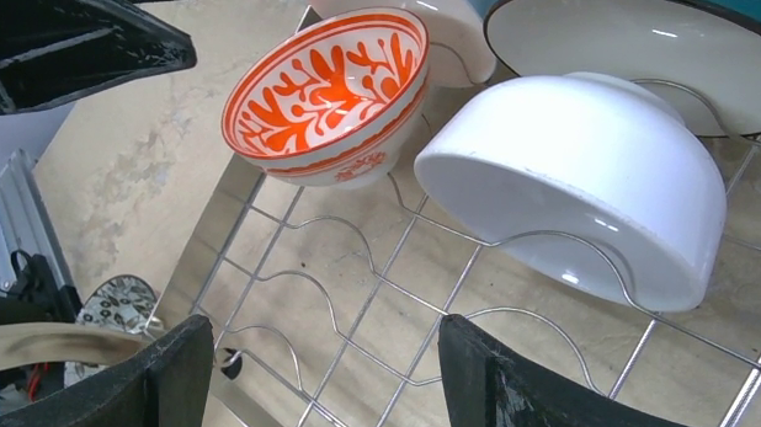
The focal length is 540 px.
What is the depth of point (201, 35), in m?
0.529
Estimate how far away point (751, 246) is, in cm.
23.3
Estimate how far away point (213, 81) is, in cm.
49.6
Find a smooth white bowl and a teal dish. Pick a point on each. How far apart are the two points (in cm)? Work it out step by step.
Smooth white bowl: at (565, 155), depth ≈ 17.9 cm
Teal dish: at (729, 30), depth ≈ 17.4 cm
Offset across the image ≈ 6.6 cm
Depth offset = 17.9 - 17.4 = 0.5 cm
Total distance = √(offset across the image² + depth offset²) = √(6.6² + 0.5²) = 6.6 cm
